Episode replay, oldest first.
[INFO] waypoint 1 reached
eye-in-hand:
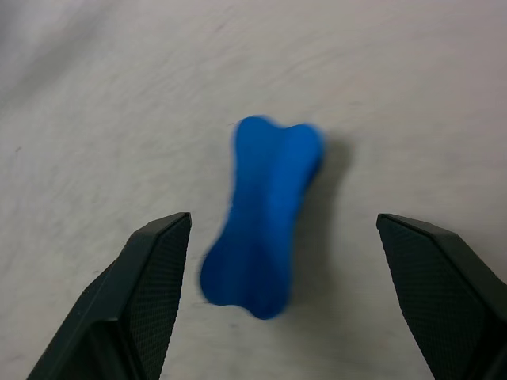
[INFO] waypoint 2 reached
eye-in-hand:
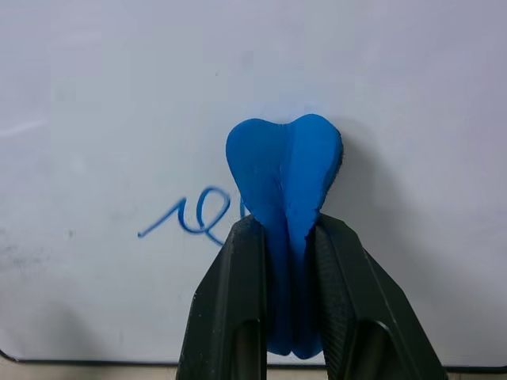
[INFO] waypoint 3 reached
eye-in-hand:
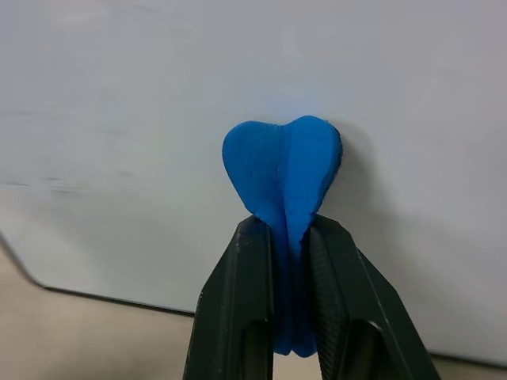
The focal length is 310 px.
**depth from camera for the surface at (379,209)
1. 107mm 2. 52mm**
1

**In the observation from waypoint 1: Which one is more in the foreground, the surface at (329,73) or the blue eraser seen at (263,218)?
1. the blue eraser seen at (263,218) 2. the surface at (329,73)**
1

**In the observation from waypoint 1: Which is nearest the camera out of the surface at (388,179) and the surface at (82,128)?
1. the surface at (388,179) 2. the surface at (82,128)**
1

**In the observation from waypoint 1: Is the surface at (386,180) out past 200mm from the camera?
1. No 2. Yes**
1

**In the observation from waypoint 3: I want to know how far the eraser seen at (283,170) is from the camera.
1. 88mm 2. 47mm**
1

